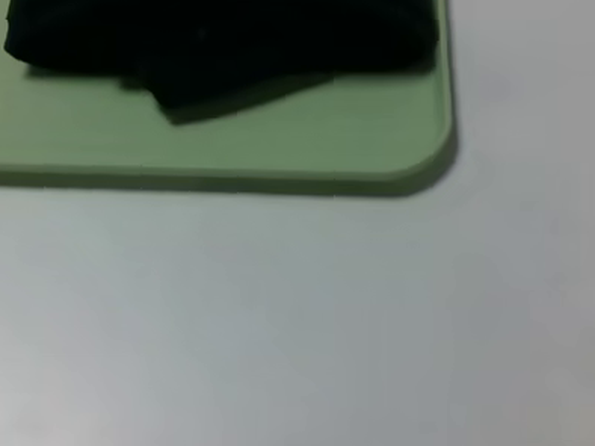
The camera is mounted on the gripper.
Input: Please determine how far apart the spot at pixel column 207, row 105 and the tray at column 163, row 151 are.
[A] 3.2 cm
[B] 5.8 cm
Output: A
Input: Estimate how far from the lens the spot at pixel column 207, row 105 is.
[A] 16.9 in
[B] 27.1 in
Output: A
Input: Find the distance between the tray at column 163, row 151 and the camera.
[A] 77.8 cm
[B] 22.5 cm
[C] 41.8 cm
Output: C
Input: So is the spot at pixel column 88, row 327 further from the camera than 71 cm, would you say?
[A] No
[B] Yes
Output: A
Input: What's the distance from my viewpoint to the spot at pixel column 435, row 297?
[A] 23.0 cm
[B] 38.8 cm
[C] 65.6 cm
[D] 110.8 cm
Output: B
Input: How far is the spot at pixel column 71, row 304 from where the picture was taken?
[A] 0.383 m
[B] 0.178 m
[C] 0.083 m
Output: A
